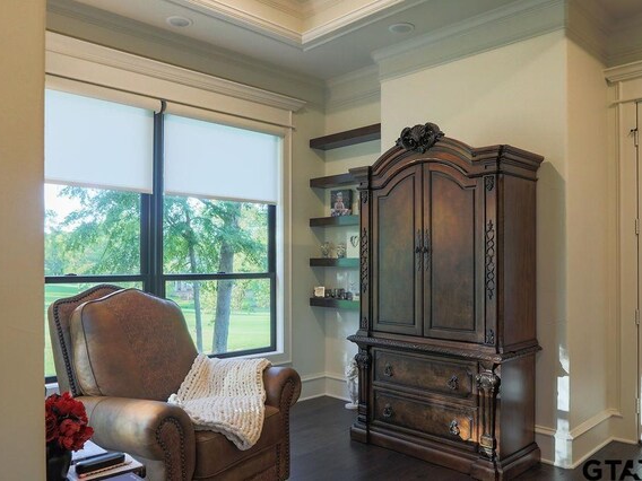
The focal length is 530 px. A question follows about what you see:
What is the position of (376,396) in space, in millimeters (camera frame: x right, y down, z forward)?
(377, 1053, 3590)

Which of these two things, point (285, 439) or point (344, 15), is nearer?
point (285, 439)

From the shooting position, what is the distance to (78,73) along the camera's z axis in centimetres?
345

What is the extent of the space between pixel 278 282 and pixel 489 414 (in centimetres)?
219

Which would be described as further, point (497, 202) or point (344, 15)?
point (344, 15)

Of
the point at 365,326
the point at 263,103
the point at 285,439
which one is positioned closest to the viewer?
the point at 285,439

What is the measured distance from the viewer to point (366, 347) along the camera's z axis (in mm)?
3630

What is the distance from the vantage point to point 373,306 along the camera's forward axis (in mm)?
3616

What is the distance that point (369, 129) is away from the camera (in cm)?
438

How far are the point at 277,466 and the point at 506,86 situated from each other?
2692mm

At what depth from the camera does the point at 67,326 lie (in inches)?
107

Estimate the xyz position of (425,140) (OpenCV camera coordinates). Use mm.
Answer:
(651, -623, 3314)

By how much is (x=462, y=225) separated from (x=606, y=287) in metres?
1.24

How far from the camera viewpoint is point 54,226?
3451 mm

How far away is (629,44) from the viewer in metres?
3.53

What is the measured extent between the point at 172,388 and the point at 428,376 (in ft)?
4.99

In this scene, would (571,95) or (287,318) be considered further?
(287,318)

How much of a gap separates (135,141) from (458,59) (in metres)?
2.33

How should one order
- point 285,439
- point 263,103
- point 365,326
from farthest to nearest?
point 263,103
point 365,326
point 285,439

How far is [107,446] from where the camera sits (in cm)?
236

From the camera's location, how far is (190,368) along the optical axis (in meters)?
3.02

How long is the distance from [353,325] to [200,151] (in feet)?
6.36

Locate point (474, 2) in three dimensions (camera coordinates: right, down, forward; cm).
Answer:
(97, -150, 336)
